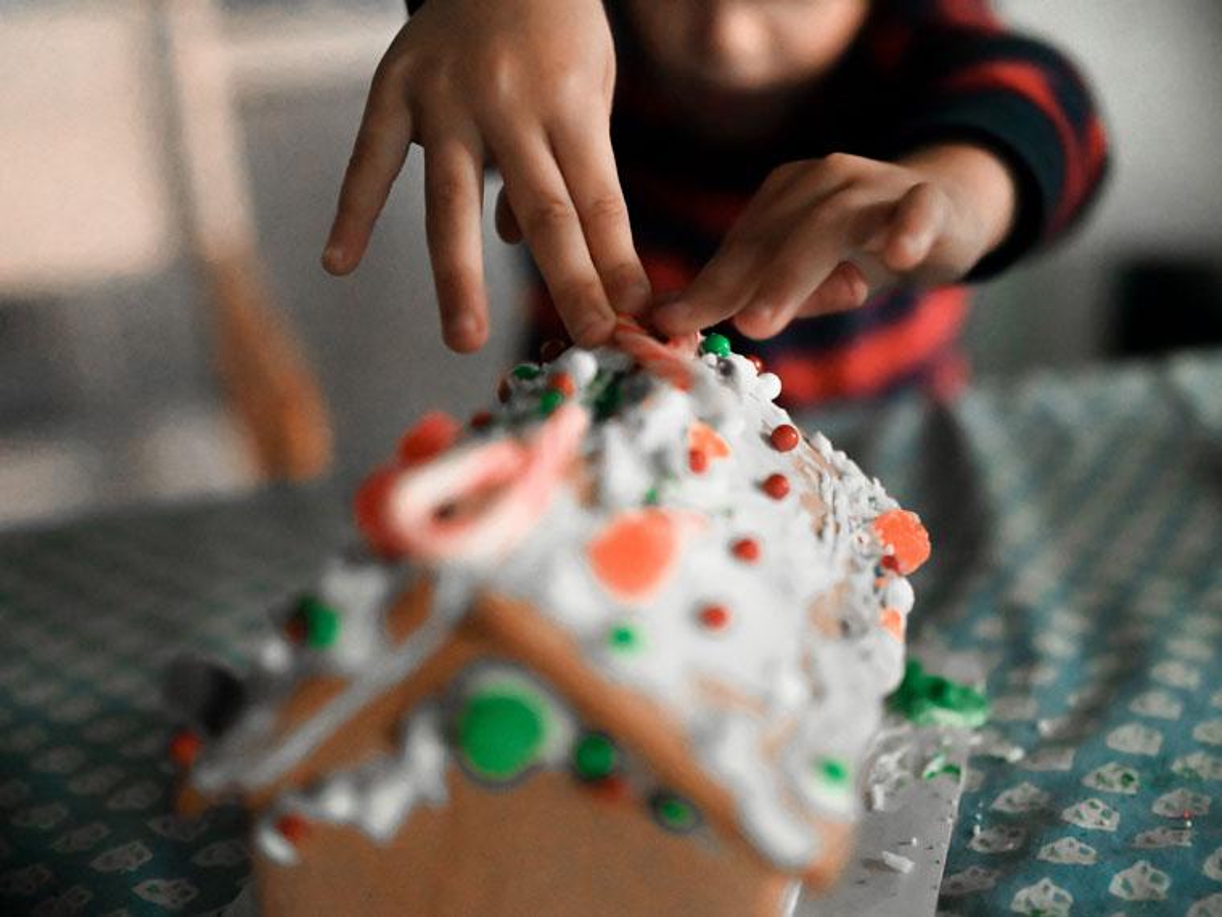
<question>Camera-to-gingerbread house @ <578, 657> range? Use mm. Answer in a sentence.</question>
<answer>The camera is 375 millimeters from the gingerbread house @ <578, 657>.</answer>
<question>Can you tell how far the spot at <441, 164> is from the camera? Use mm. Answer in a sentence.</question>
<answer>Its depth is about 476 millimeters.</answer>
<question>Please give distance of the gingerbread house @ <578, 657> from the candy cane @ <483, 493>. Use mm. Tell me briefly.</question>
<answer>Looks like 39 millimeters.</answer>
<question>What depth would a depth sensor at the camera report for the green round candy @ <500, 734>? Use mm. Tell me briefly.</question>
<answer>Maybe 379 millimeters.</answer>
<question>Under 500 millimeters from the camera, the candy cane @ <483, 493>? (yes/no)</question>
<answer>Yes.</answer>
